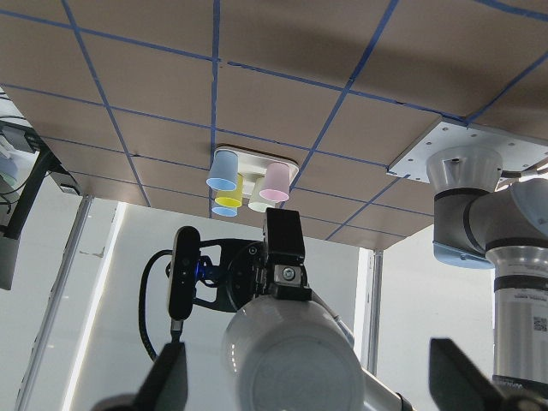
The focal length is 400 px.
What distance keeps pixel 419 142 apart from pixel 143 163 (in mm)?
766

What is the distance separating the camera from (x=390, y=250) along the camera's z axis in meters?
1.743

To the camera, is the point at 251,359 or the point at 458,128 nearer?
the point at 251,359

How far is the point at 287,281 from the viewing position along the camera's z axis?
273mm

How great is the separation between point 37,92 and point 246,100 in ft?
1.584

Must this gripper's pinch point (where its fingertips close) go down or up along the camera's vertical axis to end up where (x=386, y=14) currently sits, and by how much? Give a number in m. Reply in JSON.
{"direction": "up", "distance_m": 0.324}

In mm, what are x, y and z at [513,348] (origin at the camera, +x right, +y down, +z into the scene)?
(354, 221, 595)

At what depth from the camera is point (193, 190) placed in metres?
1.309

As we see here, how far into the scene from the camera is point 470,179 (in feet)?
2.669

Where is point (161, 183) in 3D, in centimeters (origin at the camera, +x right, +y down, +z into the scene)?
(-38.3, -6.3, 129.1)

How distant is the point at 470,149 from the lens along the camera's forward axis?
824 mm

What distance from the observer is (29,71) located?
804 mm

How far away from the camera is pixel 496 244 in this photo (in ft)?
2.189

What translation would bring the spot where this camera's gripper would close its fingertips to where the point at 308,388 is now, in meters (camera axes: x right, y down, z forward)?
(0.006, 0.044, 0.063)

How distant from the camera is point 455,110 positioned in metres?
0.730

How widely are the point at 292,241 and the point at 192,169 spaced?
90.7 centimetres

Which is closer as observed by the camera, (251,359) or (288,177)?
(251,359)

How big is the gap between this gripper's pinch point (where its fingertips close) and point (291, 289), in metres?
0.094

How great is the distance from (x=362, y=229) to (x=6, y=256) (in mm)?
1187

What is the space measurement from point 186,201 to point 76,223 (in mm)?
407

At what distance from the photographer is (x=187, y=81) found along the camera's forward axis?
2.501ft

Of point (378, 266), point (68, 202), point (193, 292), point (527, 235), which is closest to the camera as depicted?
point (193, 292)

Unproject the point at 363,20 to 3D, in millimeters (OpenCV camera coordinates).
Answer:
(121, -263, 569)

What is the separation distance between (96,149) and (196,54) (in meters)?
0.582

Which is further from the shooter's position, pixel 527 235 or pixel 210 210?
pixel 210 210

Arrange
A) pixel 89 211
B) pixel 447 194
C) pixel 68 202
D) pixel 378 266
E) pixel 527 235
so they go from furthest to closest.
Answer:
1. pixel 68 202
2. pixel 378 266
3. pixel 89 211
4. pixel 447 194
5. pixel 527 235

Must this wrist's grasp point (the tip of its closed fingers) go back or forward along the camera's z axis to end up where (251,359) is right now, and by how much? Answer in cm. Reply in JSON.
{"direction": "forward", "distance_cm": 6.4}
